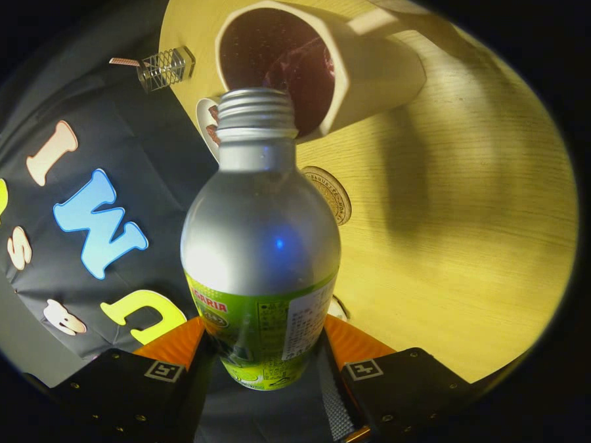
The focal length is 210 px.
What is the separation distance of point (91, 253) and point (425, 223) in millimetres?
897

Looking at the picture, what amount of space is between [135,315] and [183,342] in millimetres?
777

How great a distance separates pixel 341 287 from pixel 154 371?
1.516ft

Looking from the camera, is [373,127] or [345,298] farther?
[345,298]

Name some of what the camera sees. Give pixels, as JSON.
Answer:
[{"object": "small wire rack", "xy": [164, 68]}, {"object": "wooden table", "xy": [463, 247]}]

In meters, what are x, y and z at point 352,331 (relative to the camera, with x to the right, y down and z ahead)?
(0.037, 0.075, 0.112)

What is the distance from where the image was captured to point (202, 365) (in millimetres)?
78

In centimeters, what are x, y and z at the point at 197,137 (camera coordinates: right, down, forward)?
(-31.2, -32.5, 61.0)

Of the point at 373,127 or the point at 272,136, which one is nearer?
the point at 272,136

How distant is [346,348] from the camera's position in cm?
9.2

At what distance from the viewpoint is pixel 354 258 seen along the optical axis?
35.9cm

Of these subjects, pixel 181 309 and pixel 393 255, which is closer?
pixel 393 255

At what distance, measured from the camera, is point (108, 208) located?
1.672 feet

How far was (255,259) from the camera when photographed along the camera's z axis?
0.066m

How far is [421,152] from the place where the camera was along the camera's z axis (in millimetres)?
165

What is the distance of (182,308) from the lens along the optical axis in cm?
63.8

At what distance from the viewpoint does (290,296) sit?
0.235ft

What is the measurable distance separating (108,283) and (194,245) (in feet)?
2.640
